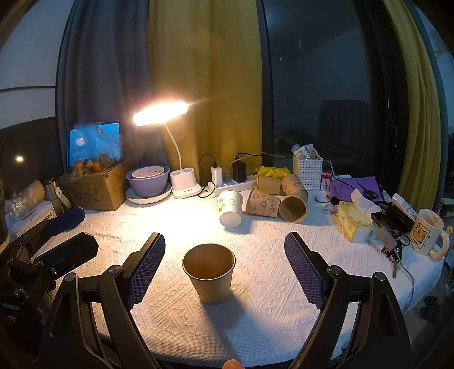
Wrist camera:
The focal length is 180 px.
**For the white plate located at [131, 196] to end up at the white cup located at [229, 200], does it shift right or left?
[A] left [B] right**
[B] right

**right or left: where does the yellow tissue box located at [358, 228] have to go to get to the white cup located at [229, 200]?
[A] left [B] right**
[A] left

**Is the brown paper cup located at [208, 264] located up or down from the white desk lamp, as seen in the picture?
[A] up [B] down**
[B] down

